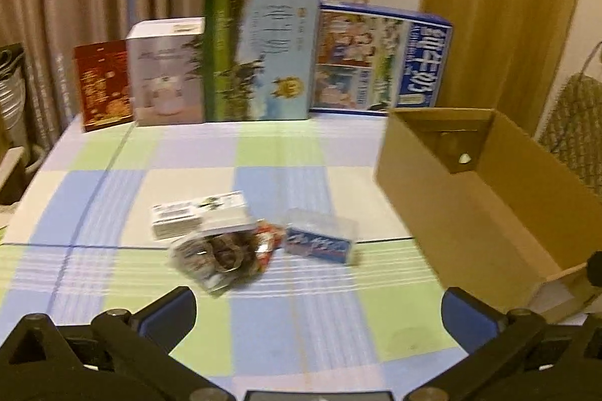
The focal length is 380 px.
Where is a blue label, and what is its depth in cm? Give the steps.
Location: (308, 244)
Opposite edges: (286, 239), (349, 253)
Apparent span = √((349 - 286)² + (253 - 239)²) = 65 px
True span ≈ 7.6 cm
Depth = focal length · true span / apparent span = 380 · 7.6 / 65 = 44.4 cm
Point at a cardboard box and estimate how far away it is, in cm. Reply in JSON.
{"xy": [461, 219], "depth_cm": 39.1}
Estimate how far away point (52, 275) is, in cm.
37.4
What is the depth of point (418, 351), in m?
0.37
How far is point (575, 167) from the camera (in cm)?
82.2
